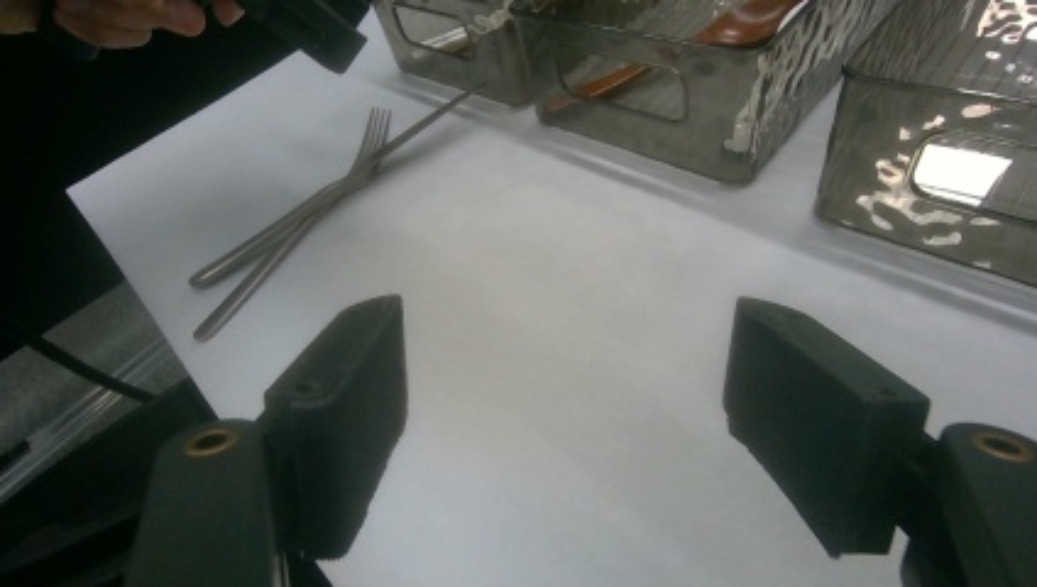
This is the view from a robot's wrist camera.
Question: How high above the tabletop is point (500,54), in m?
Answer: Roughly 0.042 metres.

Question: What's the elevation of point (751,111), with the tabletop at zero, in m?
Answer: Roughly 0.047 metres.

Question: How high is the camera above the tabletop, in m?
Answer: Roughly 0.206 metres.

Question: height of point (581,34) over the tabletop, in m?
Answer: Roughly 0.072 metres.

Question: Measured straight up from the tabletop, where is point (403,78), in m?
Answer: Roughly 0.000 metres.

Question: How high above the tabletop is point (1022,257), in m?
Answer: Roughly 0.017 metres.

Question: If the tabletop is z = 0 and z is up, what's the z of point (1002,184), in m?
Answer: Roughly 0.046 metres.

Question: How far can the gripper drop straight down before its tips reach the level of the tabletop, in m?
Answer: Roughly 0.115 metres.

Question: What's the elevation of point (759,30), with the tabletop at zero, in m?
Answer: Roughly 0.018 metres.

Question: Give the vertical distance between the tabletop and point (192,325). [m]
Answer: Roughly 0.000 metres.

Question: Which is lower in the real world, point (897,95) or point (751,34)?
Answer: Point (751,34).

